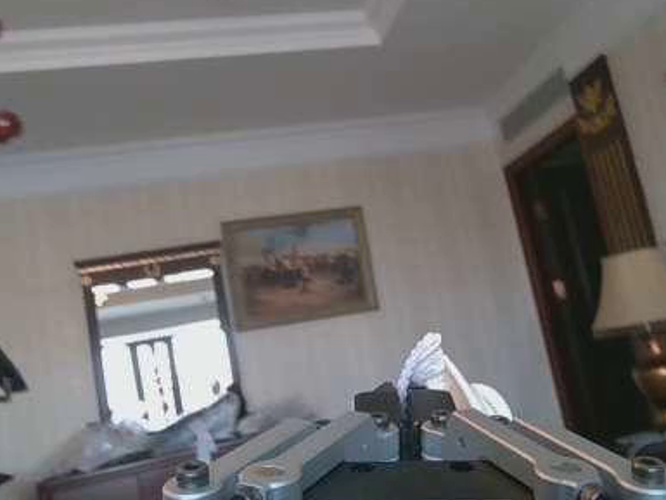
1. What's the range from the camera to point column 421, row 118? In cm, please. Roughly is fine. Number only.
420
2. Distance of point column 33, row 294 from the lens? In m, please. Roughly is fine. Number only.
3.54
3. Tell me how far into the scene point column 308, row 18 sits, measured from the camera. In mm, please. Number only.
3030
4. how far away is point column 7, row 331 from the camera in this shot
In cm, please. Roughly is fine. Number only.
348
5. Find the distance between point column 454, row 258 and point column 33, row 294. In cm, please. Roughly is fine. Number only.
232
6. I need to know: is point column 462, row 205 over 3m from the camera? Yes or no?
yes
